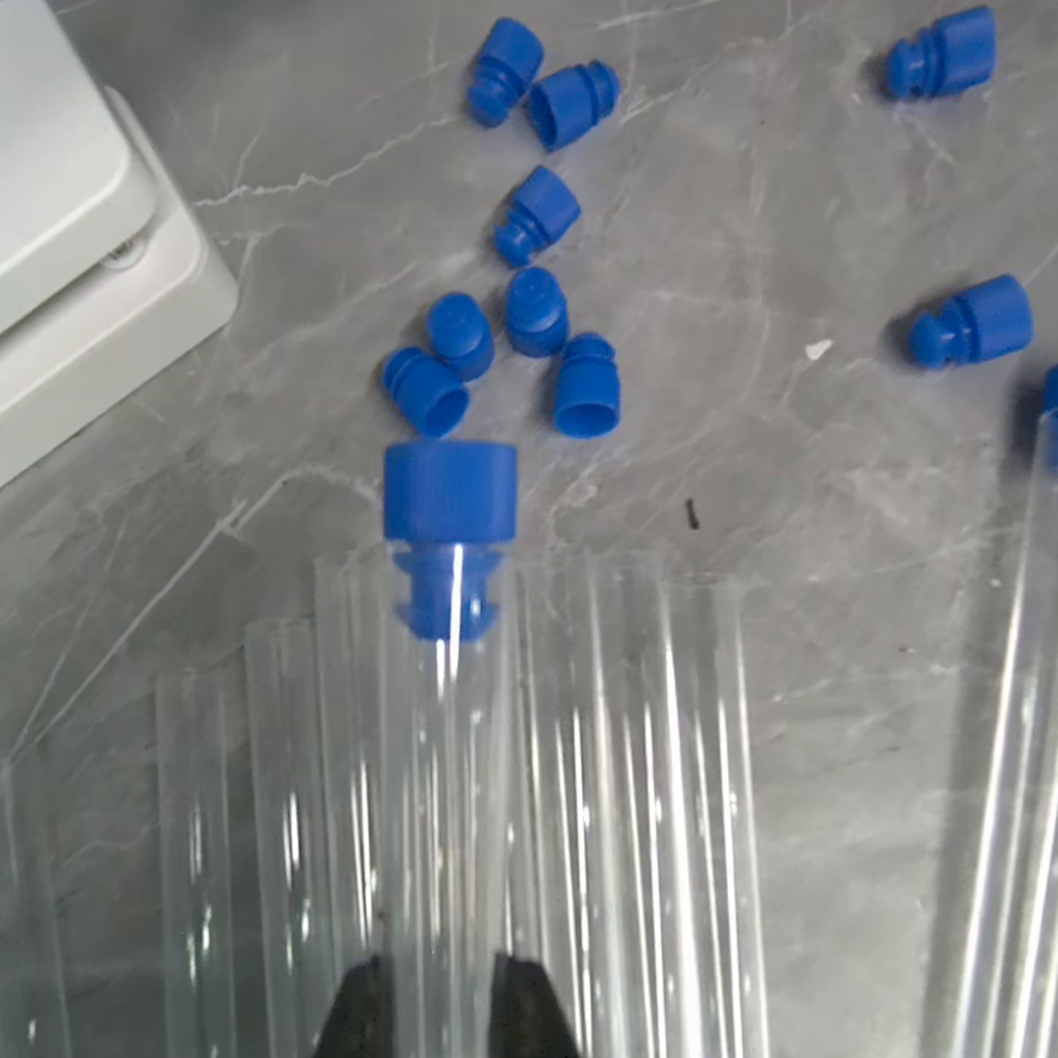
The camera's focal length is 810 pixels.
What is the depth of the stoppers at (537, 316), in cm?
18.0
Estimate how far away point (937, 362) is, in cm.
17.6
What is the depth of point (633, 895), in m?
0.17
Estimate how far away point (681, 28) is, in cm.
21.3
